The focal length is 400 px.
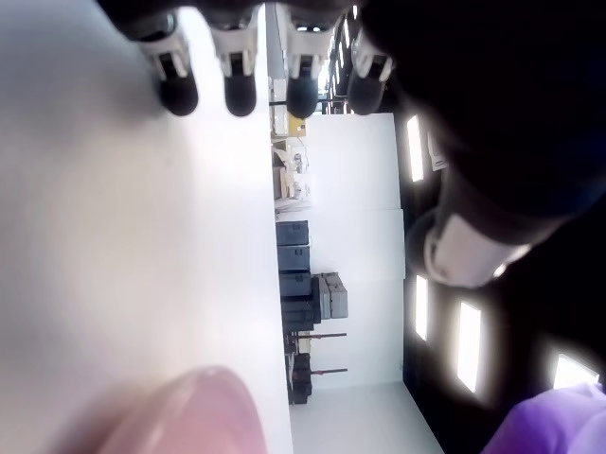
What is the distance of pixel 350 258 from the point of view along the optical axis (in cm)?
331.7

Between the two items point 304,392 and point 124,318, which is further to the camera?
point 304,392

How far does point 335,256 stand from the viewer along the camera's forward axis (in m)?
3.336

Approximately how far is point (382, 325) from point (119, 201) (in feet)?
11.354

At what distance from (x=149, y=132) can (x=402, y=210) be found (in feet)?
10.566

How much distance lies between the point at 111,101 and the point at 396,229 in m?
3.248

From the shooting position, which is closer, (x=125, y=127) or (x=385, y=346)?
(x=125, y=127)

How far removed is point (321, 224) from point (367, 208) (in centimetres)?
41.1

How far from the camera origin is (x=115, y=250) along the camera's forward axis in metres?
0.083

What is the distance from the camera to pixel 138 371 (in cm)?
8.9

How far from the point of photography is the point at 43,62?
5.0cm

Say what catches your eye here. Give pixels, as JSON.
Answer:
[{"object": "plate", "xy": [188, 415]}, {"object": "purple pack", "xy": [560, 426]}]

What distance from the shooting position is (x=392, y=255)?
325.5 centimetres

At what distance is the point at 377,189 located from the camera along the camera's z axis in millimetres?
3178

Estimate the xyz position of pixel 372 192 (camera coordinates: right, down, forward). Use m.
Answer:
(0.577, -0.343, 3.188)

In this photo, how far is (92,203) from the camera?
72 millimetres

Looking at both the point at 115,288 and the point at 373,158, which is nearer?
the point at 115,288

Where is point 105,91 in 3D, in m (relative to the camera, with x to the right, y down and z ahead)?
(-0.043, -0.032, 0.074)
